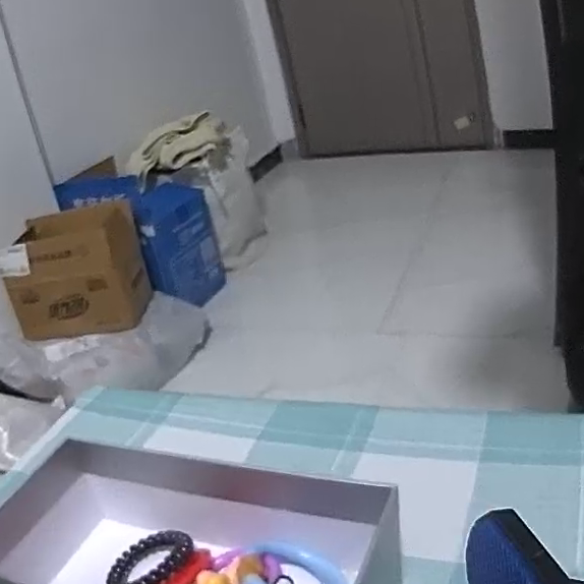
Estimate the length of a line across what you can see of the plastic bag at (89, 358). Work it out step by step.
Actual size ≈ 45.5 cm
Endpoints: (3, 381), (208, 328)
Size in pixels = sqrt((208 - 3)^2 + (381 - 328)^2) = 212 px
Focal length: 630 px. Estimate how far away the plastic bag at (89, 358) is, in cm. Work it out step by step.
Depth = focal length * actual size / size in pixels = 630 * 45.5 / 212 = 135.2 cm
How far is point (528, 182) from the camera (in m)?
1.849
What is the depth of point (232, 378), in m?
1.259
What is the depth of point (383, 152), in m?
2.497
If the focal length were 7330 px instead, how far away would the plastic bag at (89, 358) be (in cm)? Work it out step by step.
Depth = focal length * actual size / size in pixels = 7330 * 45.5 / 212 = 1573.2 cm
